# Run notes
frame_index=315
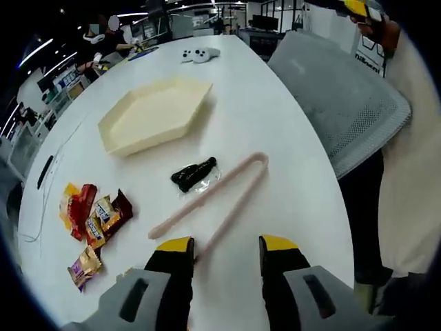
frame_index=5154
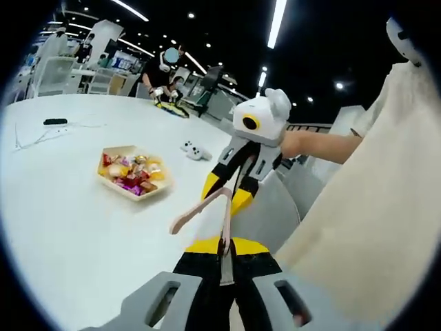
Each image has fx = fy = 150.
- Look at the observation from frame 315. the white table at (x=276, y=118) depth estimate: 0.209 metres
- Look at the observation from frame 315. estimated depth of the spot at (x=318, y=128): 0.224 metres
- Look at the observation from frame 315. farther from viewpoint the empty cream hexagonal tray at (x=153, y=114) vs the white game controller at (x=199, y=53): the white game controller
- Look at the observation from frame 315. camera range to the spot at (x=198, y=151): 0.176 metres
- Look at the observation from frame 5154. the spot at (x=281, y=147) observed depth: 0.223 metres
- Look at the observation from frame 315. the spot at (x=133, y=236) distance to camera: 0.120 metres
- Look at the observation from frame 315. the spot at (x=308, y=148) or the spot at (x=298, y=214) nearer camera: the spot at (x=298, y=214)
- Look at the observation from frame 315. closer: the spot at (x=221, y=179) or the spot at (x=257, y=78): the spot at (x=221, y=179)
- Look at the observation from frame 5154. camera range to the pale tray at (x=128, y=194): 0.243 metres
